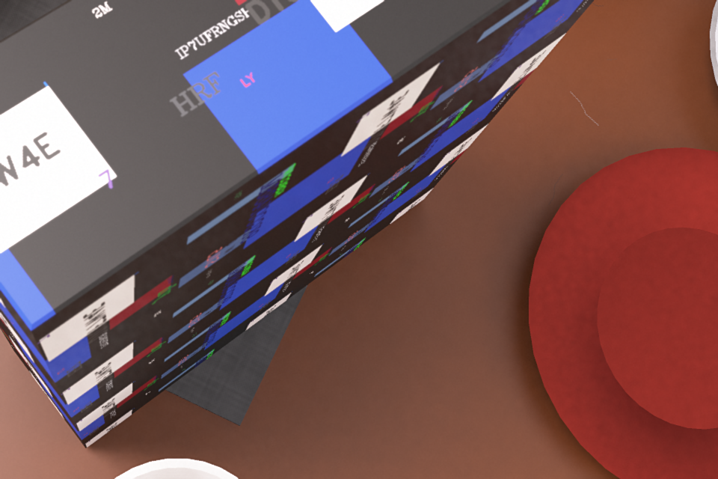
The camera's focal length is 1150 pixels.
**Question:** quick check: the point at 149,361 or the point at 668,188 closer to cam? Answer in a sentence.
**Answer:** Looking at the point at 149,361 and the point at 668,188, the camera sits closer to the point at 149,361.

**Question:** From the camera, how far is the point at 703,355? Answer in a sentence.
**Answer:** The distance from the camera to the point at 703,355 comes out to 55.3 centimeters.

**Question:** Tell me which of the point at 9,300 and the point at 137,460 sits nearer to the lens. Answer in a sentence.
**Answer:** Comparing how far the point at 9,300 and the point at 137,460 are from the camera, the nearer is the point at 9,300.

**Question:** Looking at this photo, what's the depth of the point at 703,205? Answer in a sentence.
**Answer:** The point at 703,205 appears at a camera distance of 56.7 centimeters.

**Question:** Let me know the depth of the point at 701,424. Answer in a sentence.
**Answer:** The point at 701,424 lies at roughly 54.3 centimeters from the camera.

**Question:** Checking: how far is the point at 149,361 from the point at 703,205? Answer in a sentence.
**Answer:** The 3D distance between the point at 149,361 and the point at 703,205 comes to 30.9 centimeters.

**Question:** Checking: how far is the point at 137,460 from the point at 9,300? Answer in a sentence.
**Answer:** The 3D distance between the point at 137,460 and the point at 9,300 comes to 29.0 centimeters.

